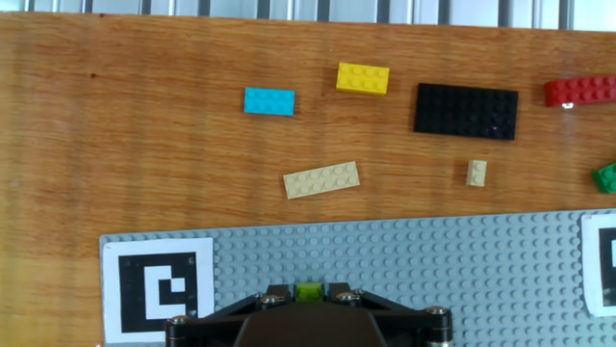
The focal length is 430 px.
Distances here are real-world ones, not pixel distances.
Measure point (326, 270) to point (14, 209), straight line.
About 21.3 cm.

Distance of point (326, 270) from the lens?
About 28.5 cm.

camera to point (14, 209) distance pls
About 29.2 cm.

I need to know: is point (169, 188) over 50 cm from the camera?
Nope.

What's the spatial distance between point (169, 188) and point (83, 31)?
About 12.2 cm.

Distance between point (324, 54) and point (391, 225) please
About 12.1 cm.

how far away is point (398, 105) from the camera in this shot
About 28.8 cm.

